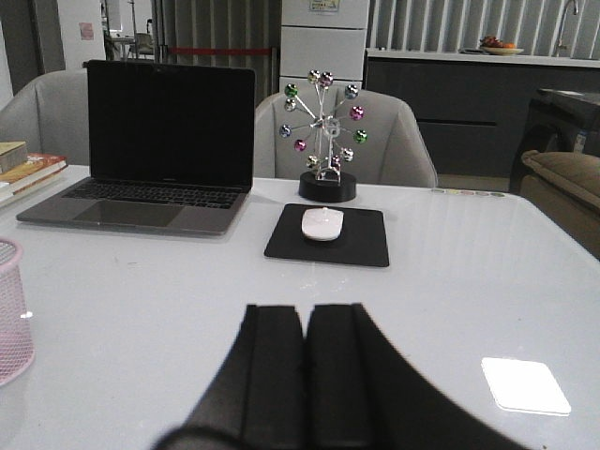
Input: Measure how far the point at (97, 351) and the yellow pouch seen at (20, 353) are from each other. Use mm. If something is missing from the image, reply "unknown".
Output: unknown
Input: Locate the mouse with one point. If something is missing from the image, reply "unknown".
Output: (322, 223)
